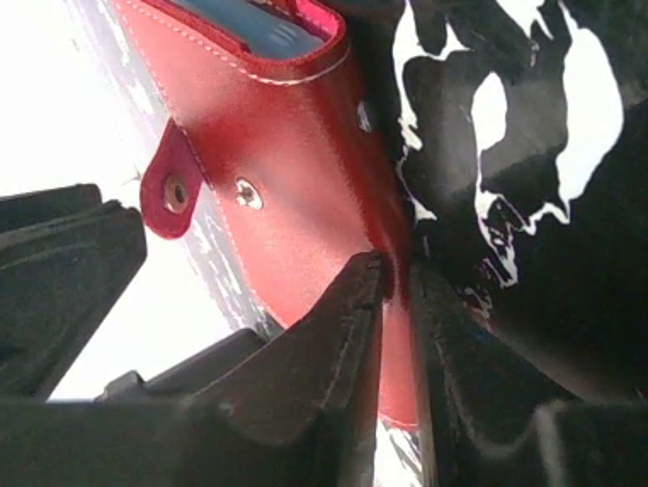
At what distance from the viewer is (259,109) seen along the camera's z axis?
0.432 ft

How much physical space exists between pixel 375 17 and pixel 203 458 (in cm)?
8.3

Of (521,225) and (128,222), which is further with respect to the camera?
(128,222)

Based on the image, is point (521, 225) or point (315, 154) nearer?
point (521, 225)

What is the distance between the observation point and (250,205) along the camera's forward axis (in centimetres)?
17.3

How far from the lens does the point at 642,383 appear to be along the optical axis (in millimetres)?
96

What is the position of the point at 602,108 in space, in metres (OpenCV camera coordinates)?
(0.029, -0.014, 0.073)

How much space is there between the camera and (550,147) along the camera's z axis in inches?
3.36

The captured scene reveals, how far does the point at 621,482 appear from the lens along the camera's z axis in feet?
0.101

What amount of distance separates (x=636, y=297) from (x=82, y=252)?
0.389 feet

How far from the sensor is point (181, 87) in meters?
0.153

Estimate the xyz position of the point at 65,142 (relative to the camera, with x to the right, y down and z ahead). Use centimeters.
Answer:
(-28.1, -11.3, 83.5)

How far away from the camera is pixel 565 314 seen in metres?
0.106

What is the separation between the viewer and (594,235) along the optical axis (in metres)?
0.088

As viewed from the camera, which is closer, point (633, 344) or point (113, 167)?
point (633, 344)

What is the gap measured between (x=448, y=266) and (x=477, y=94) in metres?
0.050

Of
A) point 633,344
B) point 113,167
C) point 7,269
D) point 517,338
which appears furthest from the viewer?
point 113,167

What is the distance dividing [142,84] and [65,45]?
15.65 inches

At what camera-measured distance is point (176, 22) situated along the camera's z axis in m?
0.132

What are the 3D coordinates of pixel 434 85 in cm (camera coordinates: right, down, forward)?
(1.6, -2.3, 10.4)

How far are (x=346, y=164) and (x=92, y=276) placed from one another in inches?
2.77

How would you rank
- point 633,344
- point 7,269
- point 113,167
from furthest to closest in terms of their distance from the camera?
point 113,167
point 7,269
point 633,344

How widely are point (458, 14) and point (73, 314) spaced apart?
0.114m
